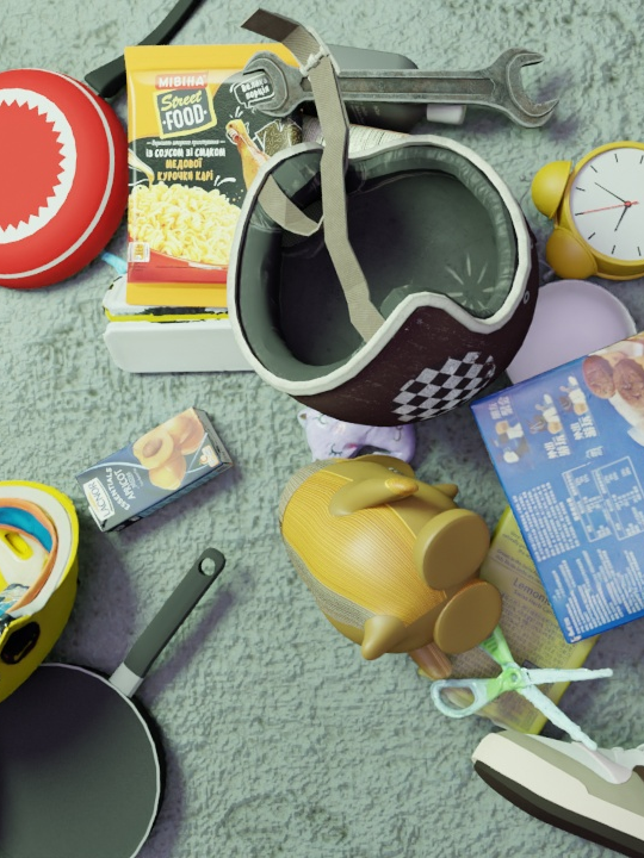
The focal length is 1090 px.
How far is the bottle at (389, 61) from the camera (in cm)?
96.8
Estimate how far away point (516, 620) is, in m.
0.913
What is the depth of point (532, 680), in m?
0.854
